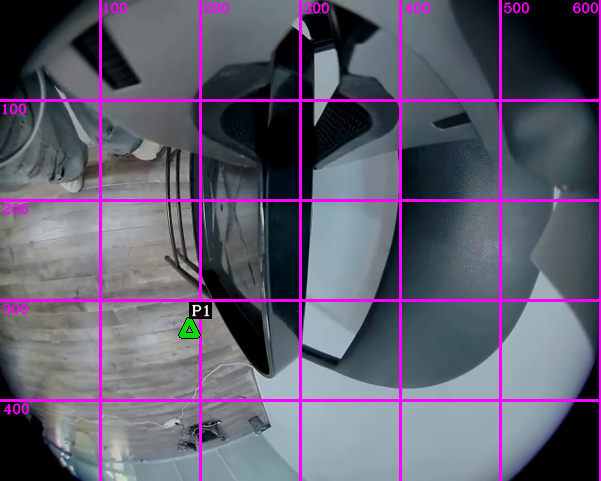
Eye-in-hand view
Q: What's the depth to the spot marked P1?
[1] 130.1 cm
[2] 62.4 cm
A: 2
